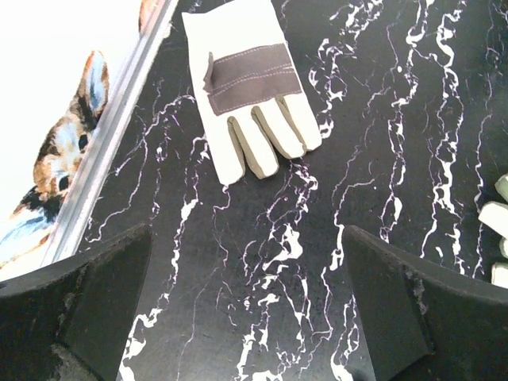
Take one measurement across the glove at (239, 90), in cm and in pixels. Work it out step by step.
Real span ≈ 13.3 cm
Edges: (196, 103), (297, 75)
Apparent span = √((297 - 196)² + (103 - 75)²) = 105 px
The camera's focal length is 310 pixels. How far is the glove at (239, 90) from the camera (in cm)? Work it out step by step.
Depth = focal length × real span / apparent span = 310 × 13.3 / 105 = 39.3 cm
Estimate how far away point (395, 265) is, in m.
0.096
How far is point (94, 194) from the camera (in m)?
0.376
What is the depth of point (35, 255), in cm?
39.0
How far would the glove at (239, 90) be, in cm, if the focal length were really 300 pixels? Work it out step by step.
Depth = focal length × real span / apparent span = 300 × 13.3 / 105 = 38.0 cm
